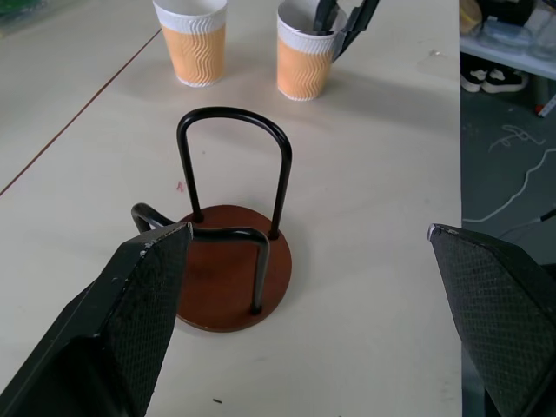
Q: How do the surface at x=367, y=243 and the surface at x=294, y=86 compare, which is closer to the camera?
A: The surface at x=367, y=243.
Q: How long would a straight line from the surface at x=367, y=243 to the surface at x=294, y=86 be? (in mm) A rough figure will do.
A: 189 millimetres.
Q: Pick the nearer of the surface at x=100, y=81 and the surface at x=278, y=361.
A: The surface at x=278, y=361.
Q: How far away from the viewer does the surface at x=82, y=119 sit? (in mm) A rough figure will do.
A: 337 millimetres.
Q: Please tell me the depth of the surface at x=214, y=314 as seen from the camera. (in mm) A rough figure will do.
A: 238 millimetres.
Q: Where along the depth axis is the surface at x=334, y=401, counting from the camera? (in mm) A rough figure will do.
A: 224 millimetres.
